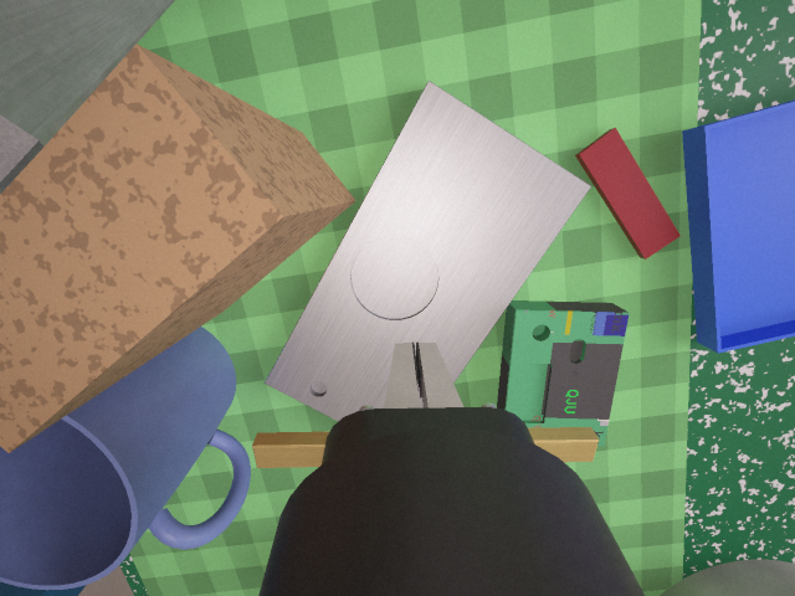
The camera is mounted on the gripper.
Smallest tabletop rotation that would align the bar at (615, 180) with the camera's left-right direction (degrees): 52
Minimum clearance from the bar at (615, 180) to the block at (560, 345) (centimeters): 3.1
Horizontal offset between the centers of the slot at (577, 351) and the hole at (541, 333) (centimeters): 2.5
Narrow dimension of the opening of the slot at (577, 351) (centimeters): 0.9
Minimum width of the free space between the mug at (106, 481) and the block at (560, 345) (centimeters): 15.4
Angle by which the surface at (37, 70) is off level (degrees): 90
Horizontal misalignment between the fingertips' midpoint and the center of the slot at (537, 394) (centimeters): 9.2
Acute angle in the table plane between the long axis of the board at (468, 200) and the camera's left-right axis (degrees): 60
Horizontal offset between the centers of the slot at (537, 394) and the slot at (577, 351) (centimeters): 3.5
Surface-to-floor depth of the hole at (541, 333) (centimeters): 0.9
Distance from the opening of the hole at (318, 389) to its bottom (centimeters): 0.5
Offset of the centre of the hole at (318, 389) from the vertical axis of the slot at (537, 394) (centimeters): 13.5
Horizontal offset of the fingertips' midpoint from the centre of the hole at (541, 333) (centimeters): 7.5
